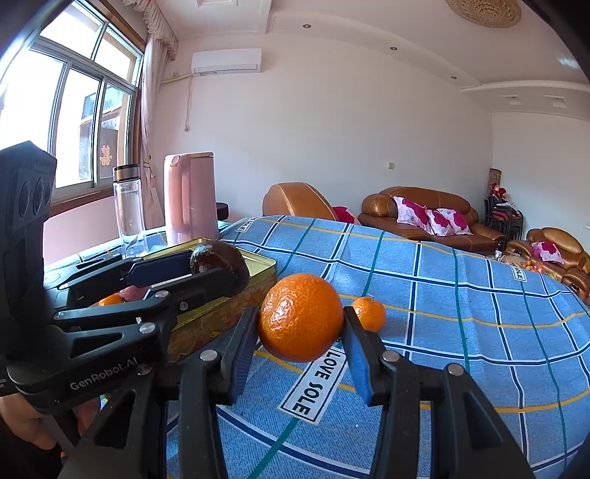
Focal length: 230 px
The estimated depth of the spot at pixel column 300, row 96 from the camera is 2.14 m.
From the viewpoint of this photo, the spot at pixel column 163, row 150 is 2.06 m away.
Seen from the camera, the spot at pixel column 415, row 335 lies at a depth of 0.24 m.
